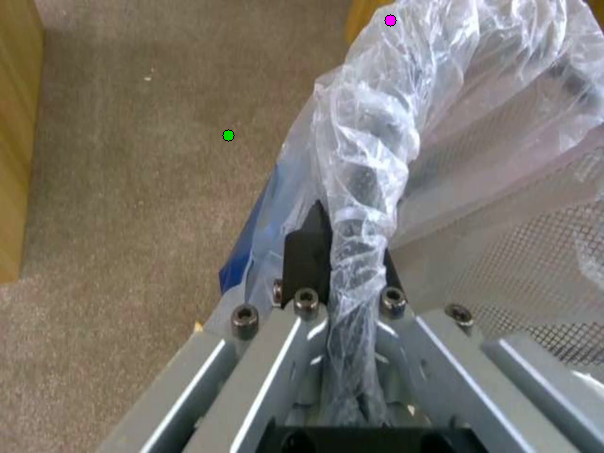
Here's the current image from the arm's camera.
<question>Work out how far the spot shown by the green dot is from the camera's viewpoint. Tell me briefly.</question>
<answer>I'd say 58.4 centimetres.</answer>
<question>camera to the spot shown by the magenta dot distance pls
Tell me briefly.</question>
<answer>That's 13.3 centimetres.</answer>
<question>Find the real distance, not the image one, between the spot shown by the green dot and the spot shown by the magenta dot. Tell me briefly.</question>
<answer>It comes to 48.9 centimetres.</answer>
